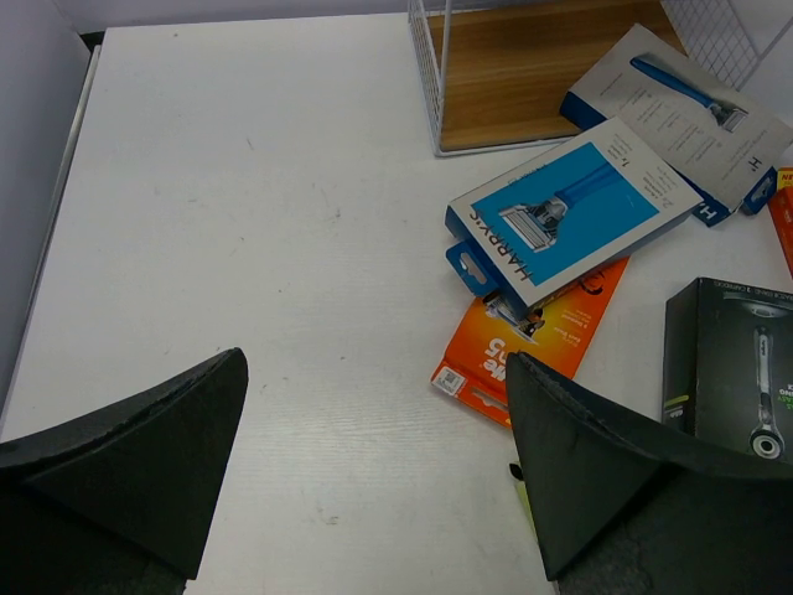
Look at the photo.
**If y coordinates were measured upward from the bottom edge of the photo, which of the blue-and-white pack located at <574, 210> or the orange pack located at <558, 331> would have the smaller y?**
the orange pack

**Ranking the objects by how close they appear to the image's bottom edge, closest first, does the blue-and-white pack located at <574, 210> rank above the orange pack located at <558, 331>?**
no

